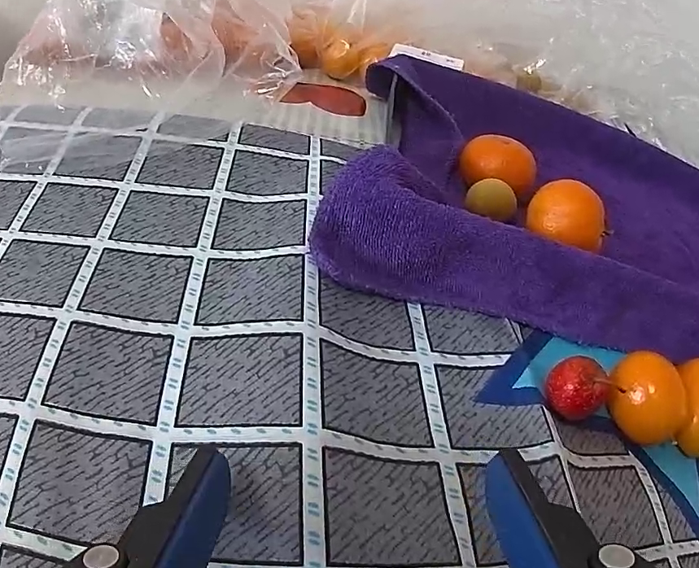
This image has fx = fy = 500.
Operator: how far the checked grey bedcover at (41, 335) from the point at (575, 544)
Report lengths in centimetres.
Robot: About 16.0 cm.
Operator: Out of the checked grey bedcover at (41, 335) and the point at (575, 544), which is closer in?
Robot: The point at (575, 544).
Operator: How much distance separates the camera from the point at (505, 147), in centimetres?
Robot: About 24.6 cm.
Operator: Quick sanity check: the point at (578, 192) more than 10 cm out from the camera? Yes or no?
Robot: Yes.
Operator: Which one is more in the foreground, the point at (117, 2) or the point at (372, 57)?
Robot: The point at (117, 2).
Operator: what is distance of the point at (22, 519) to the camera
Report lengths in centimetres.
Robot: About 9.8 cm.
Operator: How far is the point at (26, 504) from where the picture was taken, in centimetres?
Robot: About 10.1 cm.
